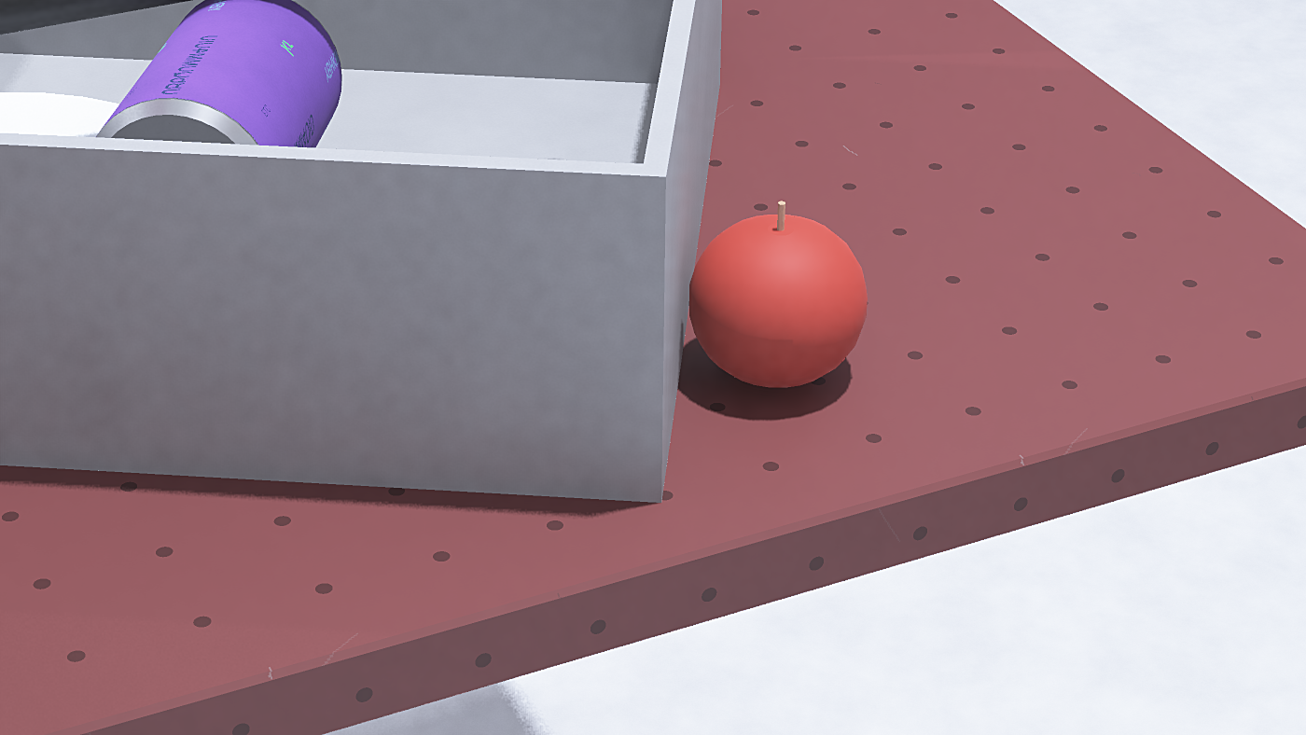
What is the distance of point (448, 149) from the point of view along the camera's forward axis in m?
1.06

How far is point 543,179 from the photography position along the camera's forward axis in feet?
2.63

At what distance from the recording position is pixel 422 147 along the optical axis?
106.0 cm

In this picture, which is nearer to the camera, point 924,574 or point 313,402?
point 313,402

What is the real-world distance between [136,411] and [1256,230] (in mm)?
431

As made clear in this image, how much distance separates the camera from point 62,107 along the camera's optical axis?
104.6 centimetres

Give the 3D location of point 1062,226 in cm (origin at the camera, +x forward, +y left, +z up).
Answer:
(101.8, -15.6, 5.4)

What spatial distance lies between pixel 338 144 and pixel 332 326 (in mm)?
238

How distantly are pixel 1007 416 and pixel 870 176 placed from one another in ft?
0.56

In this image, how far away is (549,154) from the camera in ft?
3.46

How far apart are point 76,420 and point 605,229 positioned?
0.626 feet

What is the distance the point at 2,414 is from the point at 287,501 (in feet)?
0.32

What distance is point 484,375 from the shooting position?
843 mm

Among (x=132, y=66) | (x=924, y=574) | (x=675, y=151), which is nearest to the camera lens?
(x=675, y=151)

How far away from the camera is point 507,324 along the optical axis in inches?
32.73

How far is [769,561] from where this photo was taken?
0.86 meters

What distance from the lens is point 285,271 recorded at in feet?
2.72

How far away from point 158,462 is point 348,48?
29.3 cm

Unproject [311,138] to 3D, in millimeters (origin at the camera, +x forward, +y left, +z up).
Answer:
(953, 122, 82)

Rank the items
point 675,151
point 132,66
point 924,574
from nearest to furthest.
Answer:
point 675,151, point 132,66, point 924,574

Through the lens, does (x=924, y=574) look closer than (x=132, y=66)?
No

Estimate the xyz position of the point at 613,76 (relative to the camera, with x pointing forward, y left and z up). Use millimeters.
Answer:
(1108, 16, 121)
